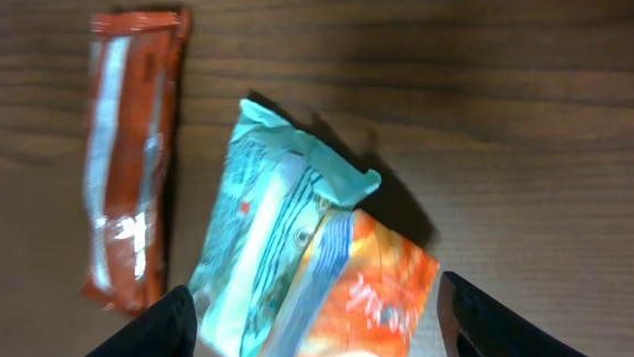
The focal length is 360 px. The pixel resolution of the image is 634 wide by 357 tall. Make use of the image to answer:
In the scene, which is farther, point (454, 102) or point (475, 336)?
point (454, 102)

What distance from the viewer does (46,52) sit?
0.211m

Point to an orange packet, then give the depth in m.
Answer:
(367,298), 0.134 m

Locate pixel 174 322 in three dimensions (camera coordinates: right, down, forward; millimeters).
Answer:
(-33, 33, 81)

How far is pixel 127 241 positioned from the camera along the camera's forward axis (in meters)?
0.176

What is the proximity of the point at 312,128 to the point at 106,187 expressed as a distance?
104mm

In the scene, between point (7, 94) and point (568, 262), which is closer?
point (568, 262)

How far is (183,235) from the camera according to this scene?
20.2 centimetres

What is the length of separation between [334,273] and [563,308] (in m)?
0.114

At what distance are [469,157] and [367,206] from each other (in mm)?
53

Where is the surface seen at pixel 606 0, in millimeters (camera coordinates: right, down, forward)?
(124, -76, 158)

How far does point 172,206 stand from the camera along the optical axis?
202 mm

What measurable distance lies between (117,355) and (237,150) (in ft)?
0.401

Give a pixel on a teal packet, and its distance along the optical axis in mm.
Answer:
(260, 259), 155 mm

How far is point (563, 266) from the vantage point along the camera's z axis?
0.168m

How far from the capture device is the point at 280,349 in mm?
140

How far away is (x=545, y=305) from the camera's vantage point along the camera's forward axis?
0.170 metres

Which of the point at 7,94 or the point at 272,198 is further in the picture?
the point at 7,94

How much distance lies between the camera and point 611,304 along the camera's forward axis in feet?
0.542
